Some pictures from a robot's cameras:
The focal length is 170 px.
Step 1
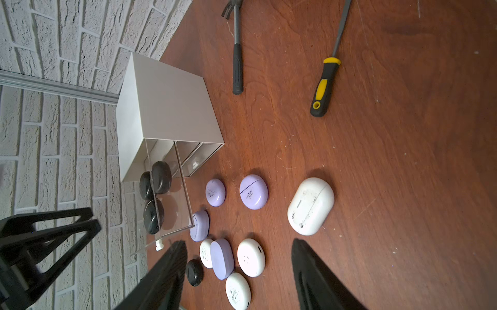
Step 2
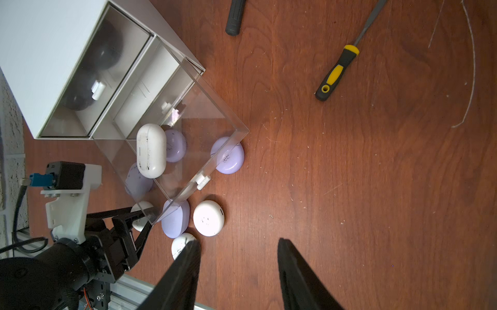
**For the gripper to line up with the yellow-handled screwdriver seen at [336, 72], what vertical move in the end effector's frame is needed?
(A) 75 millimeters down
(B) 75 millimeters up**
B

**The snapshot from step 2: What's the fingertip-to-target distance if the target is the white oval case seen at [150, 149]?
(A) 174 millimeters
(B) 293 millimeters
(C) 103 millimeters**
A

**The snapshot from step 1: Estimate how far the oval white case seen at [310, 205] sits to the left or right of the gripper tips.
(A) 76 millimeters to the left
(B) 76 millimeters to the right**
B

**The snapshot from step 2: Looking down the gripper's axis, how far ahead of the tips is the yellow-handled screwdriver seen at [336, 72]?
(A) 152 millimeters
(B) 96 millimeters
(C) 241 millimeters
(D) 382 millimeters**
A

